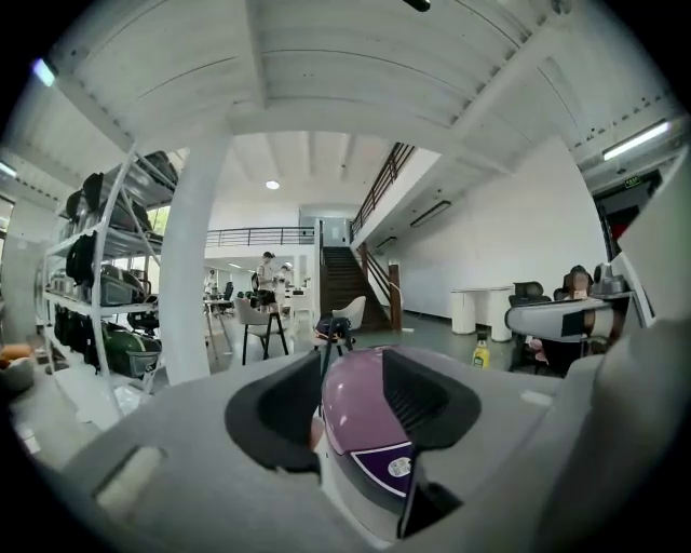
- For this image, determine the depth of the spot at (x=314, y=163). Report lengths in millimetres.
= 5783
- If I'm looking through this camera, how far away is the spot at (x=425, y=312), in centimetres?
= 394.6
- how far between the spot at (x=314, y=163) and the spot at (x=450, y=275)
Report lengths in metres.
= 6.263
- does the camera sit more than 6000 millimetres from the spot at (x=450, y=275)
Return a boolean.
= False
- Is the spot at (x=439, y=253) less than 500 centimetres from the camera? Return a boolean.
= True
